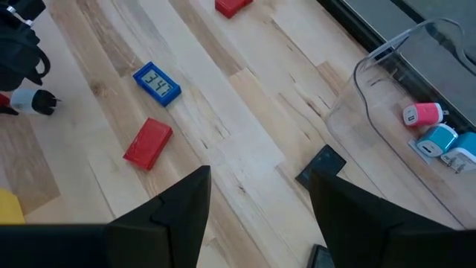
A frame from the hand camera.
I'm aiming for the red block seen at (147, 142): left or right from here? From what I can see, left.
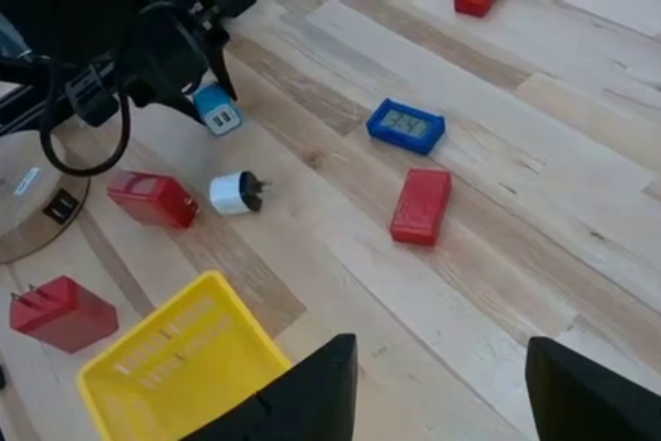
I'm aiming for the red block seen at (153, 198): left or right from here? From what I can see, left.
